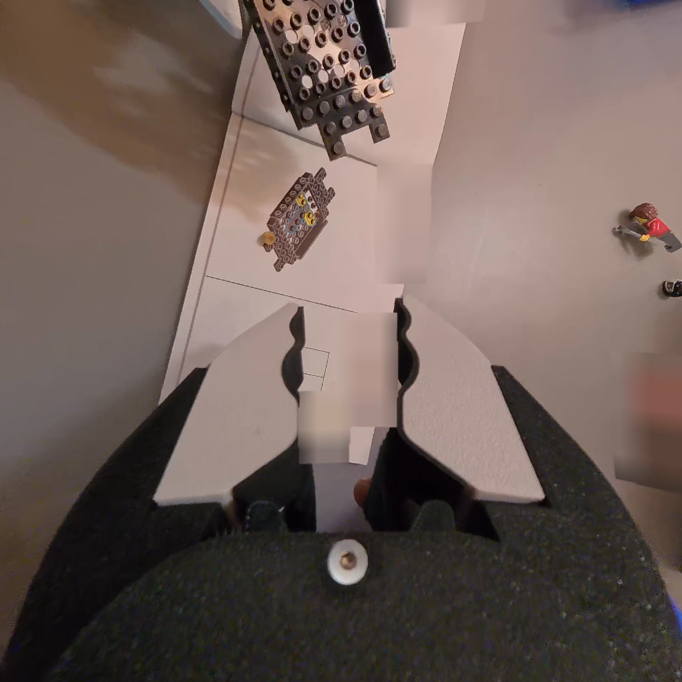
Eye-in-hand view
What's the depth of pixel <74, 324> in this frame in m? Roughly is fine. Approximately 0.19 meters.
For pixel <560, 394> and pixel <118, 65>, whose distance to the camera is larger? Looks like pixel <560, 394>.
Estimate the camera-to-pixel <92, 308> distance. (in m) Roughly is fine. Close to 0.19 meters.
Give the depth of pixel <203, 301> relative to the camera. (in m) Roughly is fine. About 0.20 meters from the camera.
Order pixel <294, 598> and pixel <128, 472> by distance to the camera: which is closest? Pixel <294, 598> is in front.
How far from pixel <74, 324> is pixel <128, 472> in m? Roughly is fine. ~0.16 meters
